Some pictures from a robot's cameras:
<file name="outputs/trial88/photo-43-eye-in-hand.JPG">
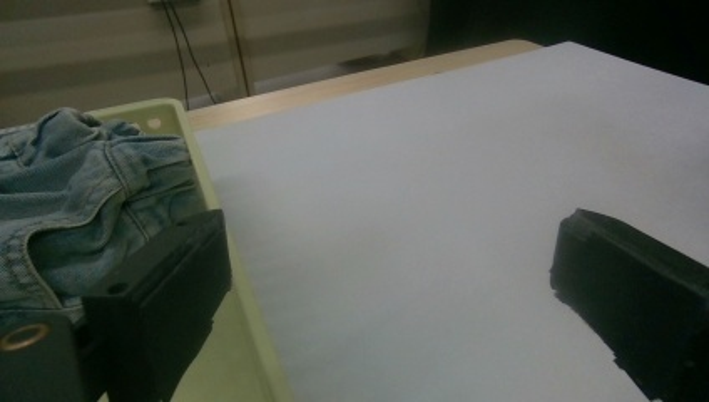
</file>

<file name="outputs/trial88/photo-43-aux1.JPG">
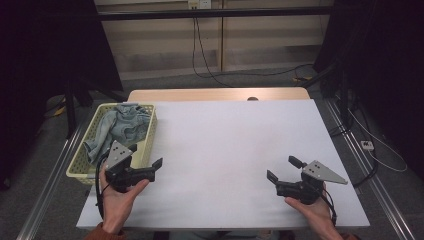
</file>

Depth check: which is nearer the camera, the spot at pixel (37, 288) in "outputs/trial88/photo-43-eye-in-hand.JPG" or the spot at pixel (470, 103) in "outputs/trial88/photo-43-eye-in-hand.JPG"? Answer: the spot at pixel (37, 288) in "outputs/trial88/photo-43-eye-in-hand.JPG"
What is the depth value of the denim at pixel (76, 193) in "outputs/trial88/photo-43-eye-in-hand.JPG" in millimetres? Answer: 203 mm
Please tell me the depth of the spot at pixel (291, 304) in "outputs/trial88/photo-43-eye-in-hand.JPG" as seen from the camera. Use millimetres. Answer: 233 mm
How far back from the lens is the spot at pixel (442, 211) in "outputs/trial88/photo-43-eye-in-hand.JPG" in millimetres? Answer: 300 mm
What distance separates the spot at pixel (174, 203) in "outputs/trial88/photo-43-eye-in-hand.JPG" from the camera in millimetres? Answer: 240 mm
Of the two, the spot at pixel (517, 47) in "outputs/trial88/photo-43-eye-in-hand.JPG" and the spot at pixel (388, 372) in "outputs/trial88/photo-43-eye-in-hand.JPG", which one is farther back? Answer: the spot at pixel (517, 47) in "outputs/trial88/photo-43-eye-in-hand.JPG"
